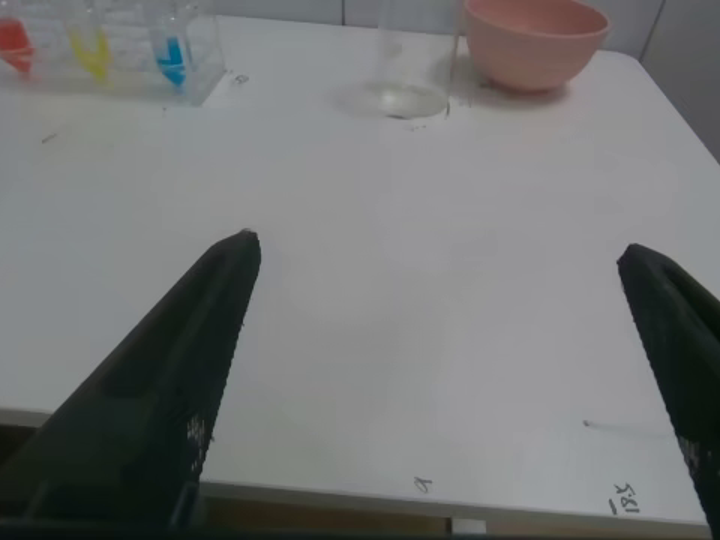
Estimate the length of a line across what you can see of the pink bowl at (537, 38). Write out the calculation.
Real size ≈ 12.6 cm
Edges: (468, 46), (599, 46)
Apparent size = 599 - 468 = 131 px
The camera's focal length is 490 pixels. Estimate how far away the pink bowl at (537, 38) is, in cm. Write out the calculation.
Depth = focal length × real size / apparent size = 490 × 12.6 / 131 = 47.1 cm
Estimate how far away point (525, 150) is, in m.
0.43
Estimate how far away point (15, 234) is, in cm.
31.5
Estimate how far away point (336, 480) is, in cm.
21.4
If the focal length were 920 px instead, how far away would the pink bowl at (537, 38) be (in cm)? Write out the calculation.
Depth = focal length × real size / apparent size = 920 × 12.6 / 131 = 88.5 cm
